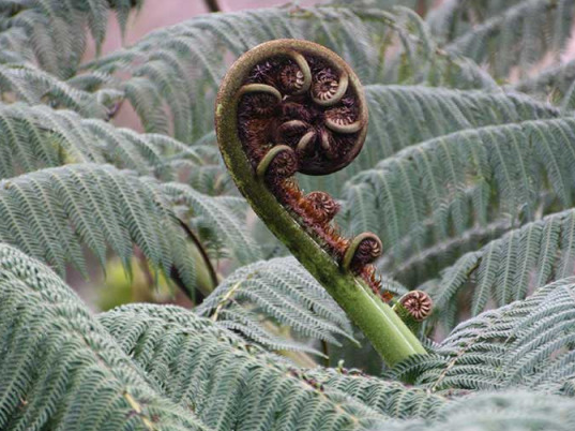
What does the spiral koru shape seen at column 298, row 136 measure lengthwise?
Looks like 0.168 m.
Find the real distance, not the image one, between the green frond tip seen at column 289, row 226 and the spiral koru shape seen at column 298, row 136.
Close to 0.059 m.
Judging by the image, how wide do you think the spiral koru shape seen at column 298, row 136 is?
Approximately 0.092 m.
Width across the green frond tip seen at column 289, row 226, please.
Best guess: 0.075 m.
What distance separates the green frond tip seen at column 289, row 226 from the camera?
Roughly 0.878 m from the viewpoint.
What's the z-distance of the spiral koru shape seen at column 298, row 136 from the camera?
0.898 m or so.
